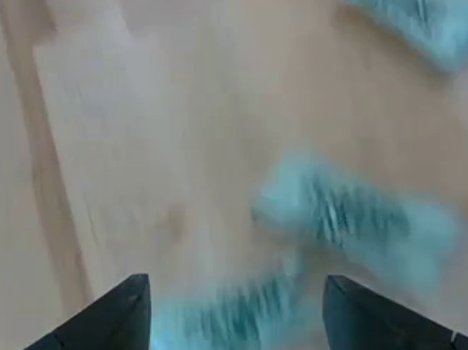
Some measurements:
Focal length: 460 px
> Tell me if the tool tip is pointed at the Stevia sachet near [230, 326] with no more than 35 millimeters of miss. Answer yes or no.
yes
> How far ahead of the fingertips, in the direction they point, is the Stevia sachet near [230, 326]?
1.1 centimeters
